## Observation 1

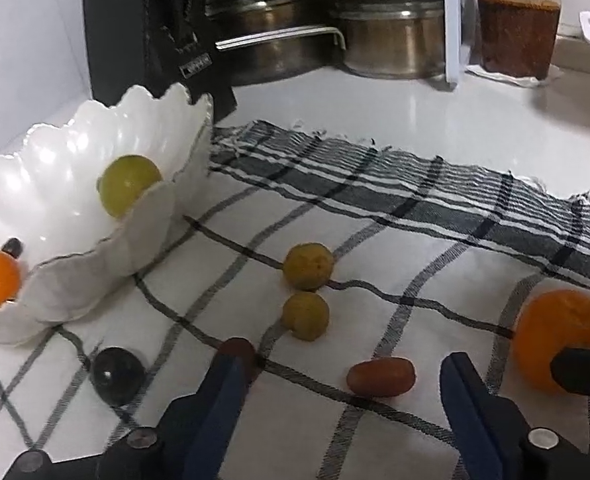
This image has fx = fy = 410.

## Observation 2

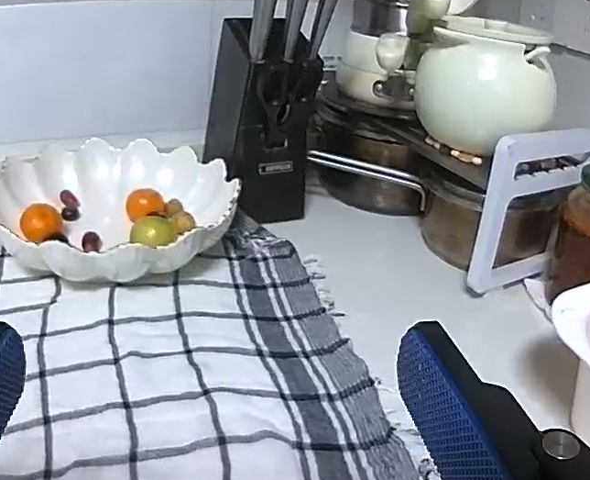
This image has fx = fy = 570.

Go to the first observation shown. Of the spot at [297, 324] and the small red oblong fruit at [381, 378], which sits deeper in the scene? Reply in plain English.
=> It would be the spot at [297, 324].
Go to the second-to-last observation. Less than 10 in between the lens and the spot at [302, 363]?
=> yes
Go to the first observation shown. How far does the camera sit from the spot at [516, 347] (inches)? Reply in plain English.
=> 5.8 in.
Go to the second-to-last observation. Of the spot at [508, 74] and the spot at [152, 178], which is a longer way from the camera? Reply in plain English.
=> That would be the spot at [508, 74].
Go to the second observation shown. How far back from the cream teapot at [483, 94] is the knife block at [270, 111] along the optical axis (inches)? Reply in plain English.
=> That's about 3.3 in.
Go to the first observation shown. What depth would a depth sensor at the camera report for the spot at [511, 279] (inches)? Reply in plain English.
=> About 7.6 in.
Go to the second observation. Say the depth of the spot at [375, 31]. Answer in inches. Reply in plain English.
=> About 26.0 in from the camera.
